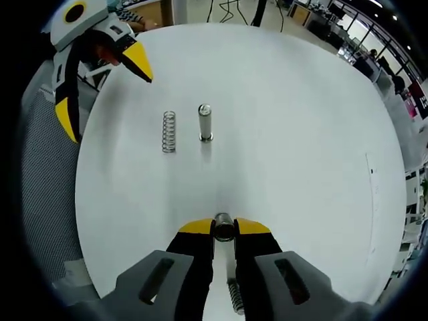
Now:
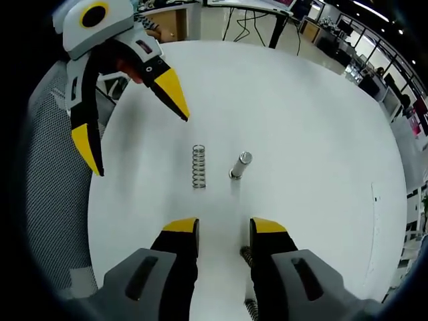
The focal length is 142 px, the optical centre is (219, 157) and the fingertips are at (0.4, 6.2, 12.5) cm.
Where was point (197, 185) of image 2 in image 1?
[167, 149]
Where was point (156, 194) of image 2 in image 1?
[130, 163]
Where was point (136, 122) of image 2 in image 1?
[116, 103]
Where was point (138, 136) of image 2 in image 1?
[117, 115]
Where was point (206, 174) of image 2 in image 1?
[176, 139]
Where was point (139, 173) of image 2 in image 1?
[117, 147]
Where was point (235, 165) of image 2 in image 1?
[200, 122]
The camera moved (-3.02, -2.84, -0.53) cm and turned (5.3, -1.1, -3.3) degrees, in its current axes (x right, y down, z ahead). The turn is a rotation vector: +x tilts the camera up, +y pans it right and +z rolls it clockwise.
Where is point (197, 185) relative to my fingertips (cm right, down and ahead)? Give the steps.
Same point in image 1: (167, 149)
Lens distortion: too large to triangulate
Estimated depth: about 16.6 cm
Right of the camera = (x - centre x) * depth / focal length = (197 - 219) * 16.6 / 142 = -2.6 cm
Down from the camera = (y - centre y) * depth / focal length = (185 - 157) * 16.6 / 142 = 3.3 cm
Offset = (right, down, depth) - fingertips = (-2.6, 3.3, 16.6) - (0.4, 6.2, 12.5) = (-3.0, -2.9, 4.1) cm
Would closing now pinch that exact spot? no
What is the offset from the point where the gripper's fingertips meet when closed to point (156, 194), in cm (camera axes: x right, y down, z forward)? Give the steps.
Same point in image 1: (130, 163)
Lens distortion: too large to triangulate
Estimated depth: about 15.8 cm
Right of the camera: about -7.8 cm
Down from the camera: about 4.5 cm
Offset = (right, down, depth) - fingertips = (-7.8, 4.5, 15.8) - (0.4, 6.2, 12.5) = (-8.2, -1.7, 3.3) cm
Would closing now pinch that exact spot? no
